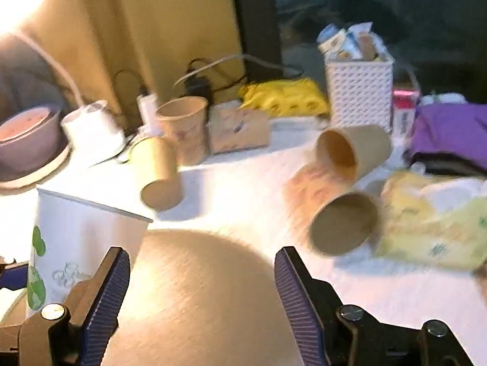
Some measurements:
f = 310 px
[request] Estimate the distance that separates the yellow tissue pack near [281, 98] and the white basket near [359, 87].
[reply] ~121 millimeters.
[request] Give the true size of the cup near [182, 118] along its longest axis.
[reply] ~102 millimeters.
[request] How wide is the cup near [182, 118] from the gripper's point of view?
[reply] ~60 millimeters.
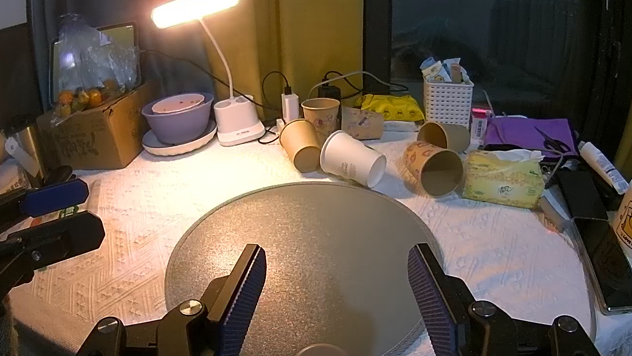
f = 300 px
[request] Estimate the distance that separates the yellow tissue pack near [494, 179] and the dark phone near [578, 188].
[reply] ~163 millimeters.
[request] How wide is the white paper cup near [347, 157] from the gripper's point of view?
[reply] ~58 millimeters.
